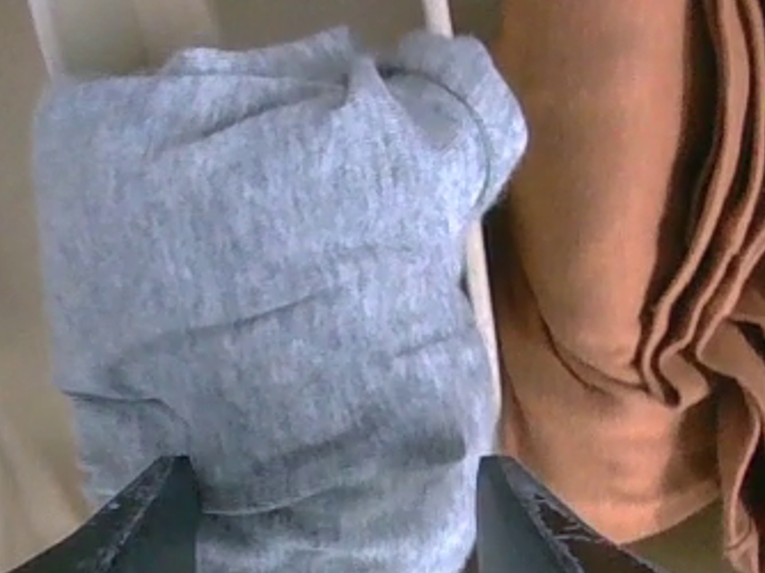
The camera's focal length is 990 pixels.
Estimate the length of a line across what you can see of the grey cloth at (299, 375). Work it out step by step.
Real size ≈ 6.0 cm
Edges: (73, 398), (483, 357)
Size in pixels = √((483 − 73)² + (398 − 357)²) = 412 px
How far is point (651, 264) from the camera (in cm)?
15.3
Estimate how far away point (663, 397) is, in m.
0.159
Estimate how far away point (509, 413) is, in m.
0.170
